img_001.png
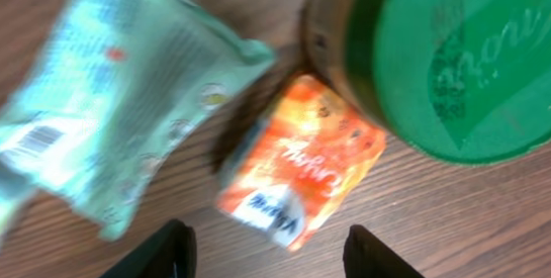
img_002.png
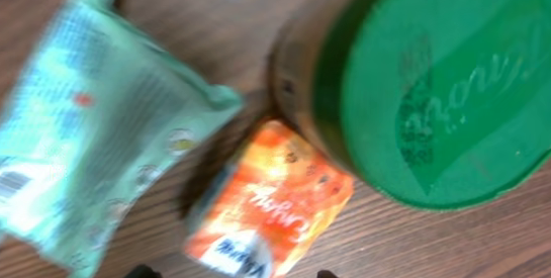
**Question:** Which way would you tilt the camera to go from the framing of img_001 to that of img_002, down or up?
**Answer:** up

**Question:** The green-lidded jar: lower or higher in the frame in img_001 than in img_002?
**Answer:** higher

